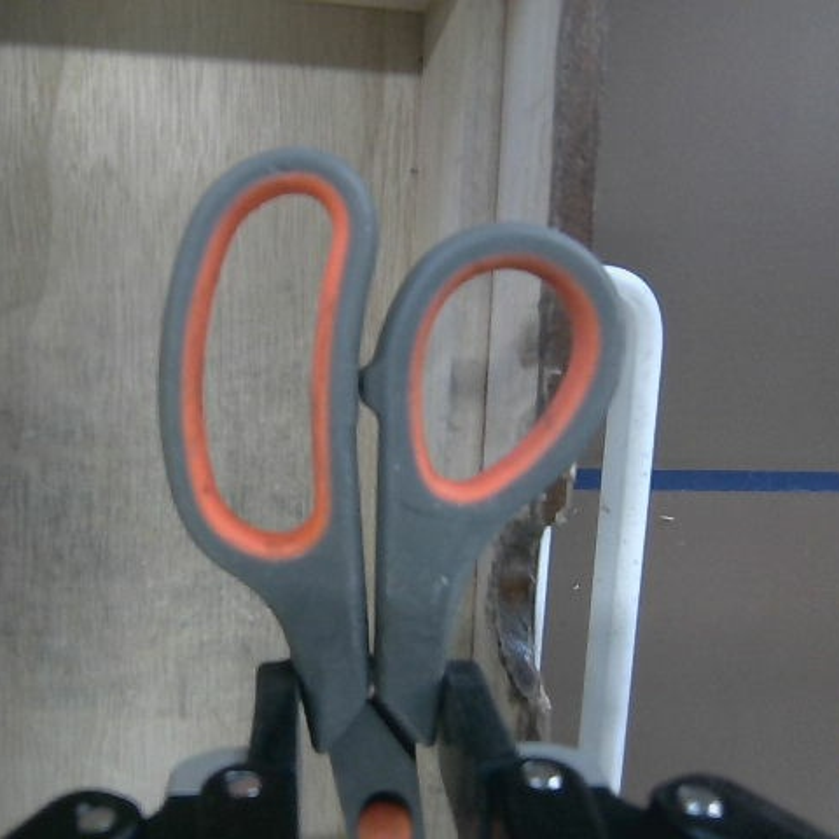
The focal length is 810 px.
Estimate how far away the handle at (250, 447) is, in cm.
14.3
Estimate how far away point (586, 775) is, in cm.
11.7
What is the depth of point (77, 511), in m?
0.228
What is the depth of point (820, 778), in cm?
39.9
